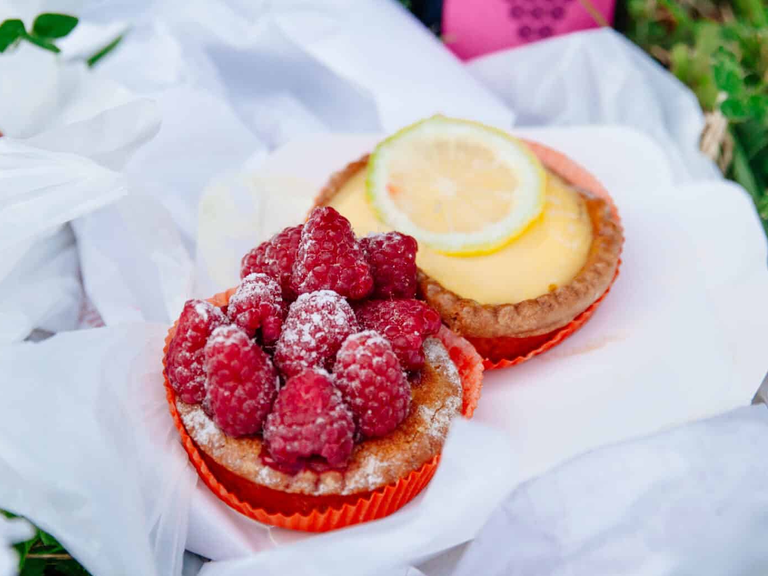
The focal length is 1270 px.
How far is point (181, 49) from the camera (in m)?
0.423
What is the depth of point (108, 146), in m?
0.358
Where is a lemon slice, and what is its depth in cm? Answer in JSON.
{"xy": [455, 186], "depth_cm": 35.6}
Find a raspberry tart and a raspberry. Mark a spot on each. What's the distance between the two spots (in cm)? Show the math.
Raspberry tart: at (317, 378), depth ≈ 29.2 cm
Raspberry: at (371, 382), depth ≈ 29.5 cm
Gap across the image ≈ 1.3 cm
Depth gap = 29.5 − 29.2 = 0.3 cm
Distance = √(gap across the image² + depth gap²) = √(1.3² + 0.3²) = 1.3 cm
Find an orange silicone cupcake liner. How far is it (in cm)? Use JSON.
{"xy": [322, 505], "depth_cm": 30.8}
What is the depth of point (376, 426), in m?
0.302
